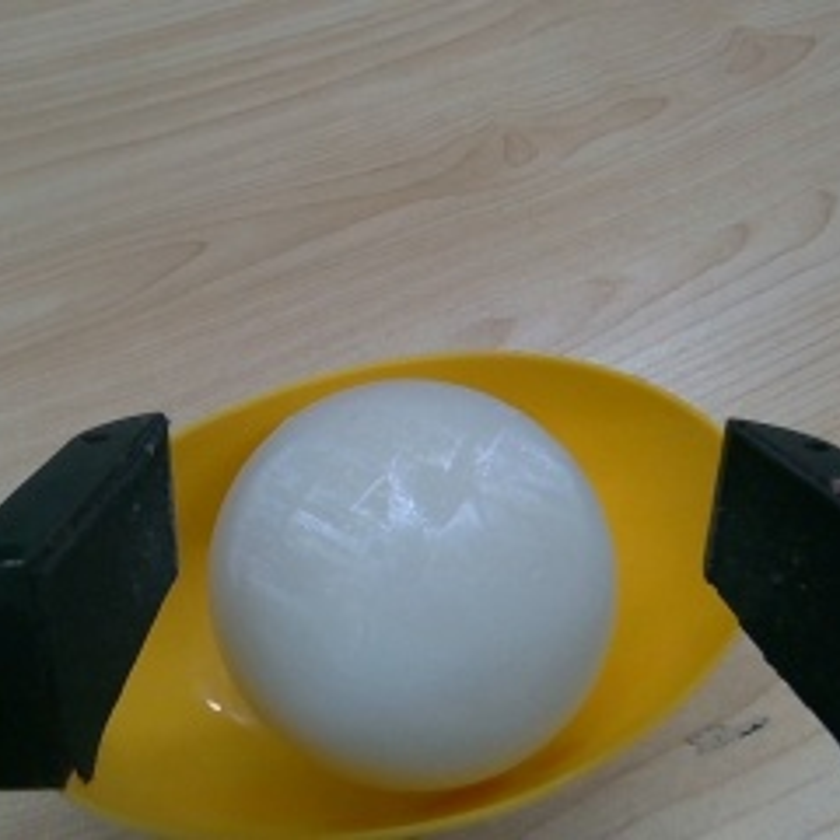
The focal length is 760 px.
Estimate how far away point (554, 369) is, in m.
0.14
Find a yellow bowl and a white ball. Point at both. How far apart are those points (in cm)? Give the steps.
Yellow bowl: pixel (201, 775), depth ≈ 12.4 cm
White ball: pixel (411, 596), depth ≈ 11.1 cm
Difference in the image plane ≈ 4.7 cm
Depth difference = 12.4 - 11.1 = 1.3 cm
Distance = sqrt(difference in the image plane^2 + depth difference^2) = sqrt(4.7^2 + 1.3^2) = 4.9 cm
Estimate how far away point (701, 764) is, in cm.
16.0
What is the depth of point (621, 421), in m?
0.14
